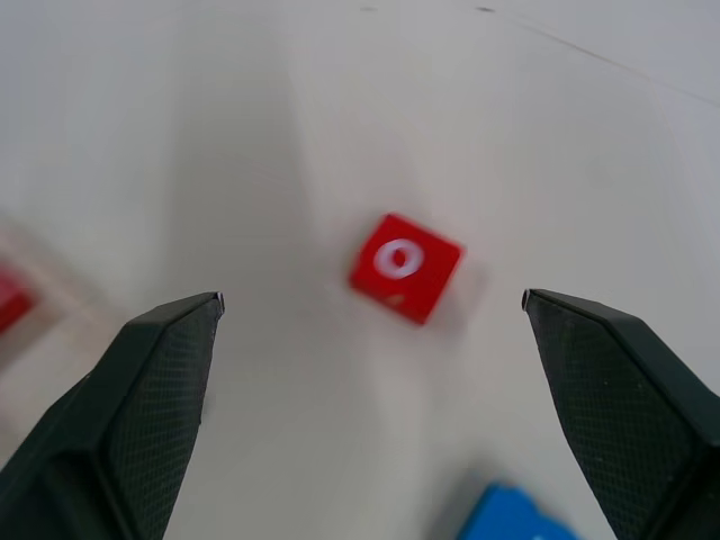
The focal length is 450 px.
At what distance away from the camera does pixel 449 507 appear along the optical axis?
12.0cm

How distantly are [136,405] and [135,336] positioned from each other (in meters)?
0.01

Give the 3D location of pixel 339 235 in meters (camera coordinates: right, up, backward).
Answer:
(-0.005, 0.013, -0.165)

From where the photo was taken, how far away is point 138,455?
0.06 metres

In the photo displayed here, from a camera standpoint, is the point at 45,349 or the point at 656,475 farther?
the point at 45,349

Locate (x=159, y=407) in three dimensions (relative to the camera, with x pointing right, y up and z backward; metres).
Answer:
(-0.030, -0.021, -0.069)

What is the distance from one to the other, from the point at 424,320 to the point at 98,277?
4.50 inches

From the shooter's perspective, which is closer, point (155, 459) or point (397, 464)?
point (155, 459)

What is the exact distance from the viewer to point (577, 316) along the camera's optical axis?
0.268ft

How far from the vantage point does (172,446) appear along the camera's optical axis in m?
0.07

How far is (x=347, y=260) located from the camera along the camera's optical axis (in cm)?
16.0

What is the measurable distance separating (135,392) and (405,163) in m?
0.14

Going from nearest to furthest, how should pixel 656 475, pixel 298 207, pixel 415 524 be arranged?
pixel 656 475 → pixel 415 524 → pixel 298 207

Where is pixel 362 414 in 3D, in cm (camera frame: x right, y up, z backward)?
(0.3, -4.3, -13.3)

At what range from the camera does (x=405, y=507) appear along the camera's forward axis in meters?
0.12

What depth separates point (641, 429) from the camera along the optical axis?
64mm

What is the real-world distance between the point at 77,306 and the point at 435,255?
123mm

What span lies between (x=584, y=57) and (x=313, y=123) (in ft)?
0.45

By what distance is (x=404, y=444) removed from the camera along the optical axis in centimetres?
12.8

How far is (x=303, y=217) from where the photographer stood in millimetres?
170

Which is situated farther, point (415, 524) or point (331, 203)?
point (331, 203)

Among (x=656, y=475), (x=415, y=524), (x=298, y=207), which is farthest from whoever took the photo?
(x=298, y=207)

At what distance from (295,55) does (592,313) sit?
193 millimetres
